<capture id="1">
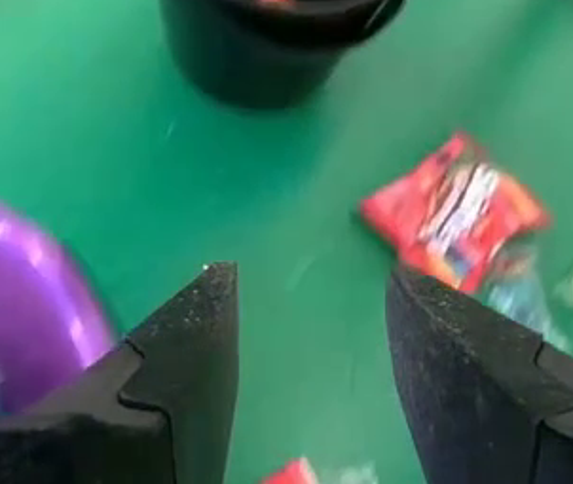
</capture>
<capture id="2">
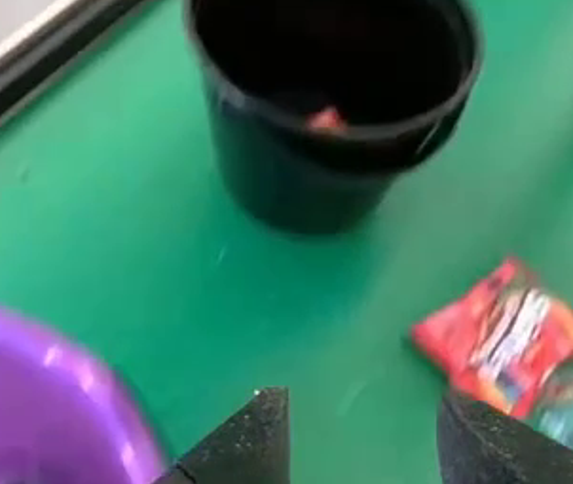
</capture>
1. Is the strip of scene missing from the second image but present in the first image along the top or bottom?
bottom
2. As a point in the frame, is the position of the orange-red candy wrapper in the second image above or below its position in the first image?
below
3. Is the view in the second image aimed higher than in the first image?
yes
